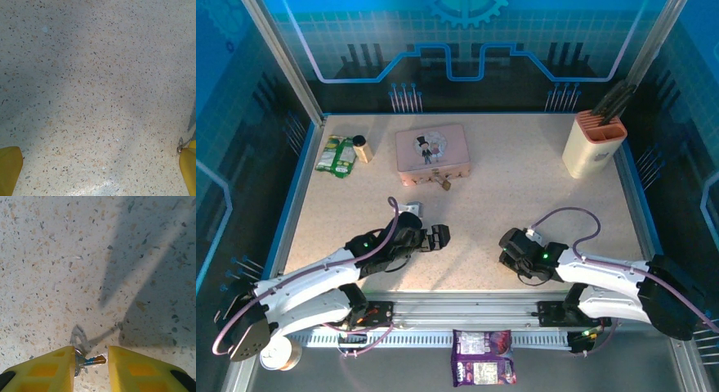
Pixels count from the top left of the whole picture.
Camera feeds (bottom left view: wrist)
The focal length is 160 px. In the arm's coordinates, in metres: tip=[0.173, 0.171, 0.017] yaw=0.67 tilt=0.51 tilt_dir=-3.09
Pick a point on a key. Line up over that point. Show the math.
Key: at (95, 361)
Spot straight below the gripper: (97, 347)
Error right in the image ~ -0.001 m
Error up in the image ~ -0.009 m
Image right, in the arm's axes = (cos(yaw), sin(yaw)) = (cos(0.67), sin(0.67)) = (0.784, 0.621)
Image up, in the arm's axes = (-sin(yaw), cos(yaw)) = (-0.621, 0.784)
Move = error right * image right + error up * image up = -0.001 * (0.784, 0.621) + (-0.009) * (-0.621, 0.784) = (0.005, -0.008) m
Goal = tip + move = (0.173, 0.171) + (0.005, -0.008) = (0.178, 0.163) m
Distance to move = sqrt(0.005**2 + (-0.008)**2) = 0.009 m
Already lined up (within 0.02 m)? 0.009 < 0.02, so yes
